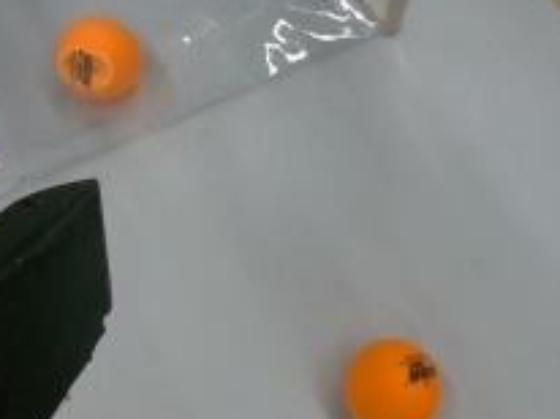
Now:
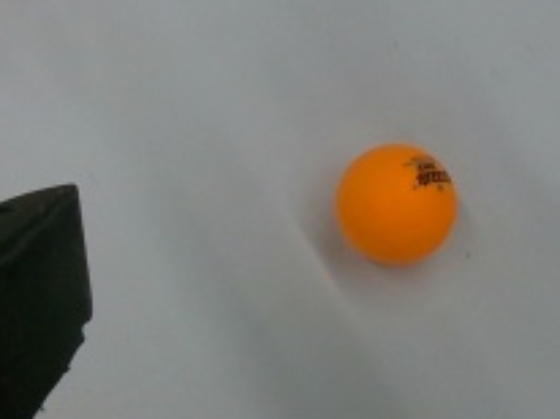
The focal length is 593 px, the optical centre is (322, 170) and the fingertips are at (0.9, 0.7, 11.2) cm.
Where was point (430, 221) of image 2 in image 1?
[419, 411]
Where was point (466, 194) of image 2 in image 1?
[450, 375]
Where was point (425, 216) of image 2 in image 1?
[415, 407]
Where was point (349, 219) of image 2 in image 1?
[355, 401]
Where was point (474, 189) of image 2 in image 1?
[457, 369]
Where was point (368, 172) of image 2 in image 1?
[371, 364]
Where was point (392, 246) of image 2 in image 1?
out of view
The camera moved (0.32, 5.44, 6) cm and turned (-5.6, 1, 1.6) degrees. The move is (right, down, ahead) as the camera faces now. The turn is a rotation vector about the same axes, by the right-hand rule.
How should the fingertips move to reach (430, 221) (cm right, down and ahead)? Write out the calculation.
In image 1: (419, 411)
Lens distortion: small
Without the rotation = (419, 411) rotated by (5.6, -1, -1.6) degrees = (411, 343)
Shift in y = 343 - 221 = 122 px
Pixels from centre = 343 - 170 = 173 px
Depth = (focal length * move down - pixels from centre * move ahead) / shift = (593 * 5.44 - 173 * 6) / 122 = (3225.92 - 1038) / 122 = 2187.92 / 122 = 17.9 cm
Right of the camera = (x - centre x) * depth / focal length = (430 - 322) * 17.9 / 593 = 3.3 cm
Down from the camera = (y - centre y) * depth / focal length = (221 - 170) * 17.9 / 593 = 1.5 cm
From the fingertips = (right, down, depth) - fingertips = (3.3, 1.5, 17.9) - (0.9, 0.7, 11.2) = (2.4, 0.8, 6.7) cm
Would closing now pinch that exact spot? no
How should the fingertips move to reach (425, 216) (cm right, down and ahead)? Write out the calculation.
In image 1: (415, 407)
Lens distortion: small
Without the rotation = (415, 407) rotated by (5.6, -1, -1.6) degrees = (407, 339)
Shift in y = 339 - 216 = 123 px
Pixels from centre = 339 - 170 = 169 px
Depth = (focal length * move down - pixels from centre * move ahead) / shift = (593 * 5.44 - 169 * 6) / 123 = (3225.92 - 1014) / 123 = 2211.92 / 123 = 18.0 cm
Right of the camera = (x - centre x) * depth / focal length = (425 - 322) * 18.0 / 593 = 3.1 cm
Down from the camera = (y - centre y) * depth / focal length = (216 - 170) * 18.0 / 593 = 1.4 cm
From the fingertips = (right, down, depth) - fingertips = (3.1, 1.4, 18.0) - (0.9, 0.7, 11.2) = (2.2, 0.7, 6.8) cm
Would closing now pinch that exact spot? no
